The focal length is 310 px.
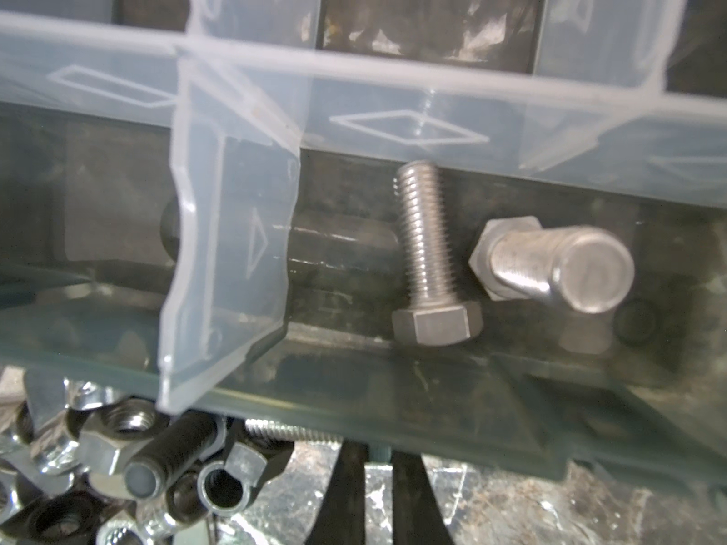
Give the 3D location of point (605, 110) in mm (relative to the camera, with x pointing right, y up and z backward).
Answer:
(37, 23, -45)

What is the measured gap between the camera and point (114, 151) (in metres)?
0.118

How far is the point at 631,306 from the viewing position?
9.8cm

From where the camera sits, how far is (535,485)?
11.0 centimetres

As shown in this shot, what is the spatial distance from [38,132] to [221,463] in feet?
0.437

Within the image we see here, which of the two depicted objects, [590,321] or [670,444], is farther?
[590,321]

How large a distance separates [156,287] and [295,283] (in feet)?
0.182

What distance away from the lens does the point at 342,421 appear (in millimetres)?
66

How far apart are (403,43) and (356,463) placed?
119 mm

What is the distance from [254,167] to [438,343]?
0.206 feet

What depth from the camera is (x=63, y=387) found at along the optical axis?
11.7cm

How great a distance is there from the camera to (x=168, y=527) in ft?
0.365

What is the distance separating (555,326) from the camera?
103 mm

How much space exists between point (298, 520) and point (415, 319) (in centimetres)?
9.8

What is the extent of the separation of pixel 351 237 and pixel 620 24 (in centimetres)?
8.1

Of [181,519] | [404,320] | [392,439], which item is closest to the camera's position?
[392,439]

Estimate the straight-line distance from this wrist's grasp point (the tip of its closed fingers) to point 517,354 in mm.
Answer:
56

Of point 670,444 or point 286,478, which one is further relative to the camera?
point 286,478

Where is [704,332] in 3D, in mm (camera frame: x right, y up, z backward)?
(113, -19, -95)

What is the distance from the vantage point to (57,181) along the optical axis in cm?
12.3

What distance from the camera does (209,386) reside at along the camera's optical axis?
7.0 centimetres

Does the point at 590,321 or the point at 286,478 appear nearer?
the point at 590,321

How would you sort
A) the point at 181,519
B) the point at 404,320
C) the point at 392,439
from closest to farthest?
the point at 392,439 < the point at 404,320 < the point at 181,519

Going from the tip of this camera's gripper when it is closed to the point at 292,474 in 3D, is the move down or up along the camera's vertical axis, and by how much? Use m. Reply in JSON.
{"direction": "down", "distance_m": 0.024}

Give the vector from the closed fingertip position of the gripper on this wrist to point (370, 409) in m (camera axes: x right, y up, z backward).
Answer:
(-0.002, 0.021, 0.024)

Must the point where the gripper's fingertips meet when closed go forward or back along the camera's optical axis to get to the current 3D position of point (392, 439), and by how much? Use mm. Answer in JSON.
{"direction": "back", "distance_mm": 32}

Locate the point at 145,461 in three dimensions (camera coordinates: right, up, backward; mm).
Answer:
(-62, -50, -91)
